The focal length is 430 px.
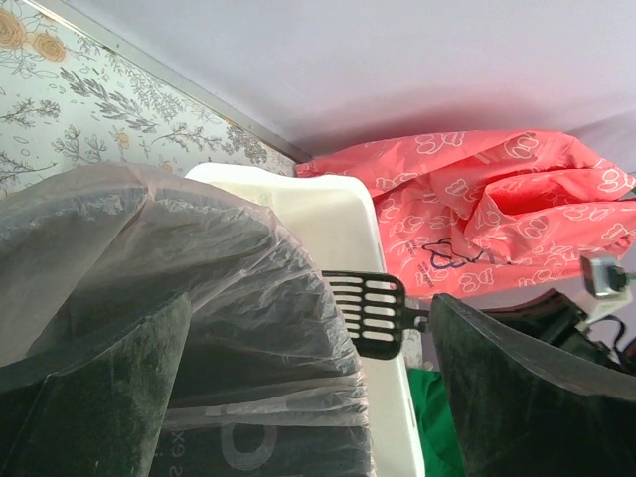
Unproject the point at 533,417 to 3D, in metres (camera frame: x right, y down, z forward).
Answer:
(0.041, 0.034, 0.081)

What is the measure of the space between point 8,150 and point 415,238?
0.623 meters

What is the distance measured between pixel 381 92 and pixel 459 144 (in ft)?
0.427

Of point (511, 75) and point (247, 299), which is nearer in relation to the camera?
point (247, 299)

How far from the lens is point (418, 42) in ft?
1.661

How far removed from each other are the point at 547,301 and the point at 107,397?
452 mm

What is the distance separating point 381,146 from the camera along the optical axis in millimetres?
634

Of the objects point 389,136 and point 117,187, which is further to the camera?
point 389,136

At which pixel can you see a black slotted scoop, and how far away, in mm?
[377, 313], 489 mm

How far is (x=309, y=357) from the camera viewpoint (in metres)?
0.244

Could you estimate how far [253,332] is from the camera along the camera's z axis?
0.251 m

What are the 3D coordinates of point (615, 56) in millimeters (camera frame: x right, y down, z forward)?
(376, -230, 537)

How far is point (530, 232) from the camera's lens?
66.0 cm

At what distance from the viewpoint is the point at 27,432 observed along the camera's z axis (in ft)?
0.214

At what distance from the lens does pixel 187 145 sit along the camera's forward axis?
0.527 meters

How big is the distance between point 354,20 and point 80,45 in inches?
11.45

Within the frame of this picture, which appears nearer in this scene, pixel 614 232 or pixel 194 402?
pixel 194 402

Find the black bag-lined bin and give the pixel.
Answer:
(141, 258)

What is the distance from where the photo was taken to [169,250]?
0.665 feet
